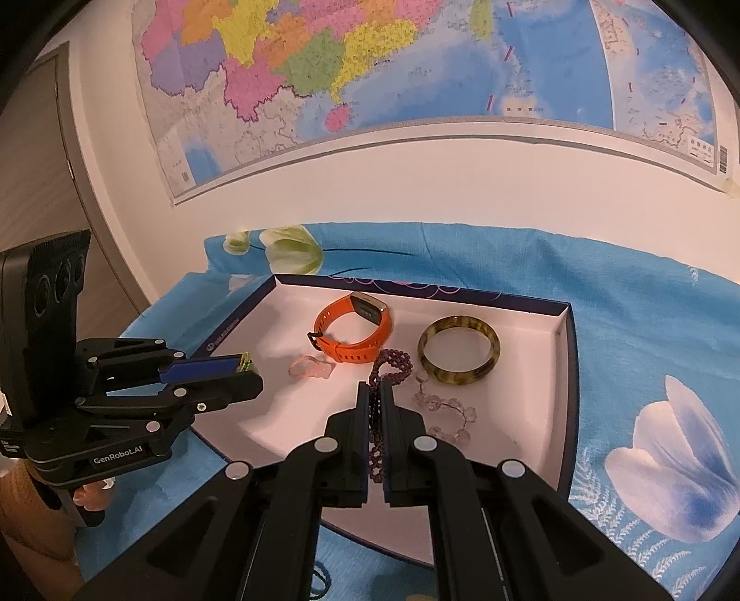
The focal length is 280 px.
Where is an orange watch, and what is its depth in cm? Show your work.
Position in the image: (368, 307)
Endpoints: (333, 359), (371, 296)
Apparent size = sqrt((371 - 333)**2 + (359 - 296)**2) = 74 px
Actual size ~ 6.2 cm
Distance = focal length * actual size / apparent size = 280 * 6.2 / 74 = 23.5 cm
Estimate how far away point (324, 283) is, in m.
0.28
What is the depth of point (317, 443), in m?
0.08
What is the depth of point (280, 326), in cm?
27.9
